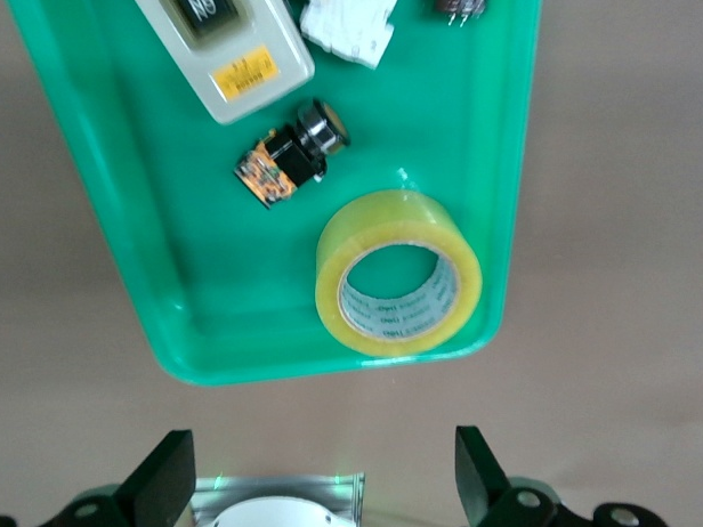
[request] Based on this photo, what's the distance between point (x=485, y=484) and point (x=587, y=181) in metres? Tell me briefly.
[reply] Straight line: 0.26 metres.
[request] how far point (x=161, y=358) from point (x=562, y=180)
Report lengths in metres. Tell me briefly.
[reply] I get 0.31 metres.
[request] Depth reading at point (x=290, y=154) in metres? Tell me briefly.
[reply] Depth: 0.25 metres.
[request] Determine whether point (x=485, y=484) is located at a distance greater than 0.16 metres from the camera.
[reply] no
[request] Is point (x=523, y=165) at less than 0.2 metres from the camera?
[reply] no
[request] What distance separates point (x=373, y=224) from point (x=290, y=154) in metres? Tell me briefly.
[reply] About 0.06 metres apart.
[request] i need the depth for point (x=587, y=181)
Report lengths in metres. Tell me briefly.
[reply] The camera is 0.30 metres from point (x=587, y=181).
[request] Do you think point (x=161, y=358) or point (x=373, y=224) is closer to the camera? Tell me briefly.
[reply] Closer: point (x=373, y=224)
